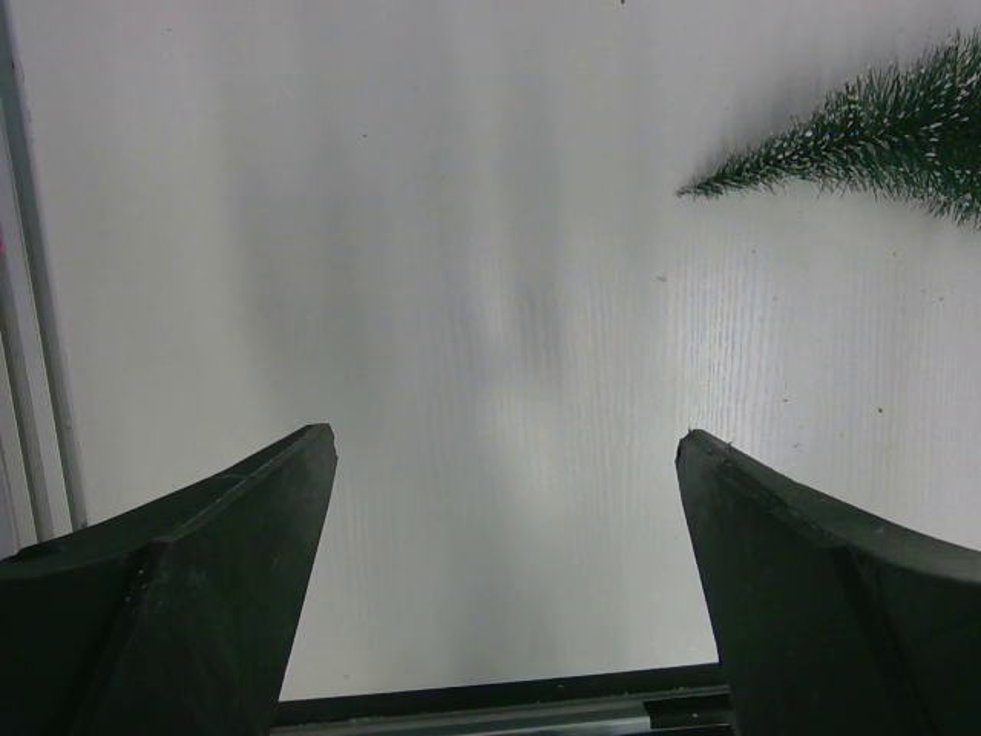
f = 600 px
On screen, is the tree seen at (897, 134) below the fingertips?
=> No.
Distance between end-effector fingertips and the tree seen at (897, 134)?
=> 26.1 cm from the fingertips.
